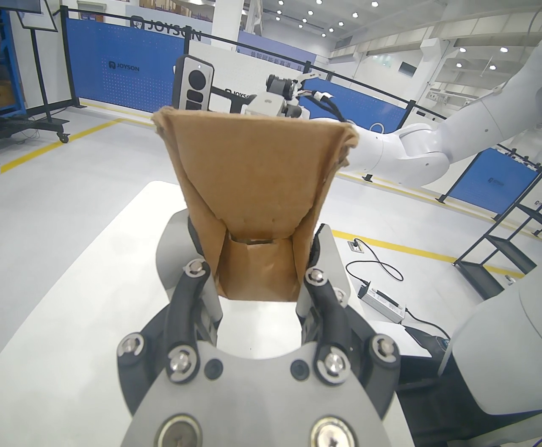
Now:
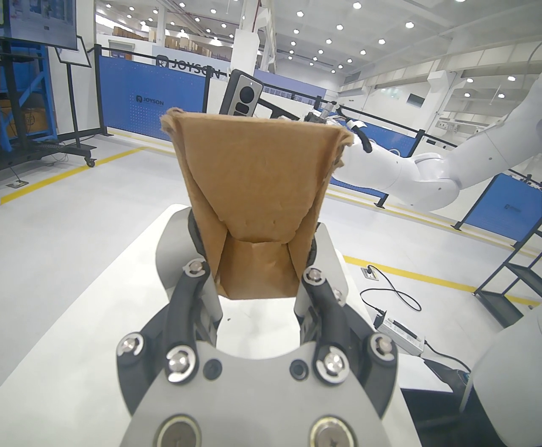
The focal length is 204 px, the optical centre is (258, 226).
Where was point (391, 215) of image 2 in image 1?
[379, 189]
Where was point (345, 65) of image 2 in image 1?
[336, 28]
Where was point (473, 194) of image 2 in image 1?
[459, 169]
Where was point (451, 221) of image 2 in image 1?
[436, 194]
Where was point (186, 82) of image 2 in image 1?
[164, 45]
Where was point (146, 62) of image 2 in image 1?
[120, 23]
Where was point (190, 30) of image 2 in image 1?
out of view
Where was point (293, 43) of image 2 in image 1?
[280, 2]
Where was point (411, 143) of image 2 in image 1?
[402, 114]
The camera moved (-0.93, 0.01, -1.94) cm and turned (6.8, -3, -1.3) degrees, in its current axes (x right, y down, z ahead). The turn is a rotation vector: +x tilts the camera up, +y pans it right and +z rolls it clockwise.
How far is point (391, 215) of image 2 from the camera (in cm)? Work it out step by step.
Same point in image 1: (379, 189)
Lens distortion: small
With the camera's turn undone = (379, 189) rotated by (-6.8, 3, 1.3) degrees = (393, 216)
Disparity in x = 393 - 391 = 2 px, too small to triangulate
Depth by eye: about 291.7 cm
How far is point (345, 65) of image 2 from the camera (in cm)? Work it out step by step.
Same point in image 1: (336, 28)
Lens distortion: too large to triangulate
Depth by eye: about 555.8 cm
